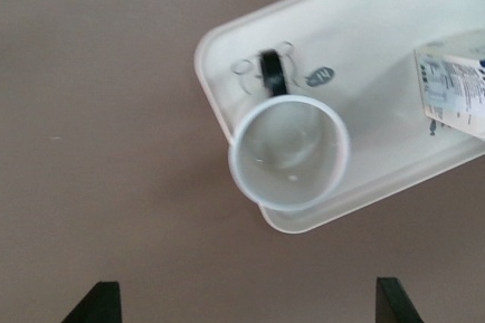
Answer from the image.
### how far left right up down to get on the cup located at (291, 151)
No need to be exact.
22 millimeters right and 13 millimeters up

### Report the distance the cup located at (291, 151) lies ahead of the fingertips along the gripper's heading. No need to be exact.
about 267 millimeters

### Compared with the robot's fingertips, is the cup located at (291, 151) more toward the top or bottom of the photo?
top

